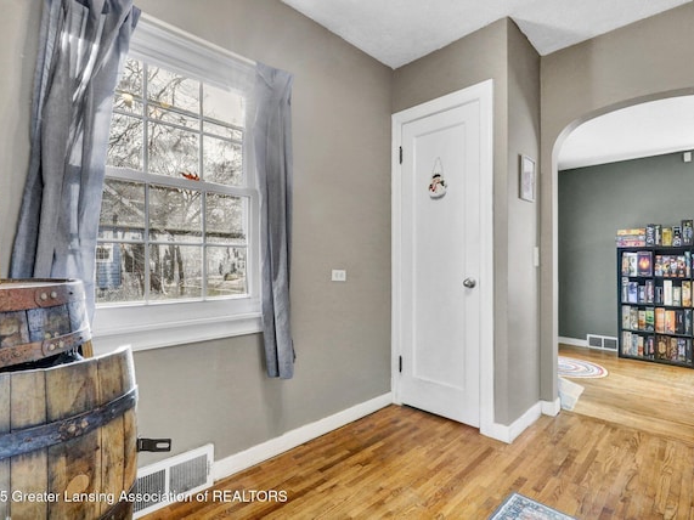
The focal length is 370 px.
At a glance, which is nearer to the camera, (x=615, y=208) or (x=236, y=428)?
(x=236, y=428)

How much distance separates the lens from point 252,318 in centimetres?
196

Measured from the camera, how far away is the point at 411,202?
272 centimetres

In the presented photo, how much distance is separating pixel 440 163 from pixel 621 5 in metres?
1.31

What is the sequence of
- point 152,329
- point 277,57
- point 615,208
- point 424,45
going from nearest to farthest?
1. point 152,329
2. point 277,57
3. point 424,45
4. point 615,208

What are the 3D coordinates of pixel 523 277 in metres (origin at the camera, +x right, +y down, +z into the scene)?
(1.16, 0.12, 2.39)

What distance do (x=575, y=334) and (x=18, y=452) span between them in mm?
5688

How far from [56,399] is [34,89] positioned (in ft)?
3.98

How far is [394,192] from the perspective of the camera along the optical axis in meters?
2.78

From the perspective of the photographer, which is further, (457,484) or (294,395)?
(294,395)

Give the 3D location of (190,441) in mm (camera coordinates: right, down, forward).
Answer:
(-710, 827, 1730)

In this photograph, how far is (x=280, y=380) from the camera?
2.08 m

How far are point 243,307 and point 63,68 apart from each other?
3.98 ft

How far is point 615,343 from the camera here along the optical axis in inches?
179

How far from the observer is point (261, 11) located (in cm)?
203

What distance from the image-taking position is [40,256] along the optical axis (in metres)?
1.31

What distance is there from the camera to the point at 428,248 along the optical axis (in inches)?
103

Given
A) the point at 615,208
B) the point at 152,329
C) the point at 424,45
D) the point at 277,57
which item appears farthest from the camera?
the point at 615,208

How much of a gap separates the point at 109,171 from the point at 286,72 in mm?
1055

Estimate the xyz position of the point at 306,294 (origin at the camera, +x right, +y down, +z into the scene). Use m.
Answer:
(-0.23, 0.21, 2.22)

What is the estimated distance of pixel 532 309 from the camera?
253cm

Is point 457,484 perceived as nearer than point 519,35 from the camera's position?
Yes

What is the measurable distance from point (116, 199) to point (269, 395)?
1.20m
